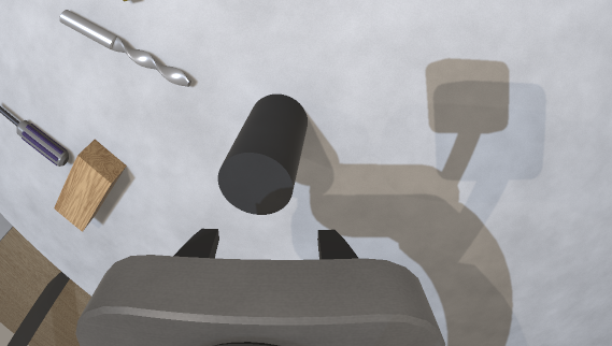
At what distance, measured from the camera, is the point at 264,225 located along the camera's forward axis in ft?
1.044

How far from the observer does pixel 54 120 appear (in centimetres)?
28.3

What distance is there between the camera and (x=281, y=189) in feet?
0.646

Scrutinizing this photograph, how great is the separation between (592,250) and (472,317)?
150 millimetres

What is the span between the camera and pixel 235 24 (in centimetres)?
22.4

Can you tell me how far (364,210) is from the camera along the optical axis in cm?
29.7

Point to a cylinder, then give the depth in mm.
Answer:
[265, 156], 186 mm

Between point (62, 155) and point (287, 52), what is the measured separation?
0.736 ft

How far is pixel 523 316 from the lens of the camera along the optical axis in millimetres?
369

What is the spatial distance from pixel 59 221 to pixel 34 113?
0.456 ft

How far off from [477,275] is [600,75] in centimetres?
21.5

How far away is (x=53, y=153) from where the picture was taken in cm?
28.5

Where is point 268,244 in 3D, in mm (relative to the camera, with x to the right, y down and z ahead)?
(-33, 64, 331)

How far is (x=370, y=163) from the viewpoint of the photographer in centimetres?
27.2

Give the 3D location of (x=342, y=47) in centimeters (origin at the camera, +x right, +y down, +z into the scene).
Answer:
(2.3, -7.9, 22.6)

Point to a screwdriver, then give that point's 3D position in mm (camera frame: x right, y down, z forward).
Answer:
(38, 140), at (-243, -25, 280)
